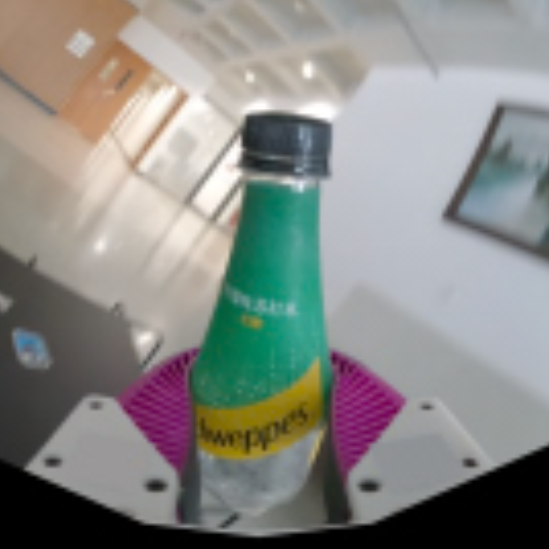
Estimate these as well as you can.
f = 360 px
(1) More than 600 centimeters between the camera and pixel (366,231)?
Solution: No.
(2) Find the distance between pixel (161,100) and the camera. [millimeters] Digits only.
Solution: 6774
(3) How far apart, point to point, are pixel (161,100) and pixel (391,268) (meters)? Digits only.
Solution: 6.524
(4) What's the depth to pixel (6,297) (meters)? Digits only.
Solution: 0.425
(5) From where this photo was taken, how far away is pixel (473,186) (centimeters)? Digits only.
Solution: 218.1
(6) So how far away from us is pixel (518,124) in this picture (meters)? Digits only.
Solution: 1.999
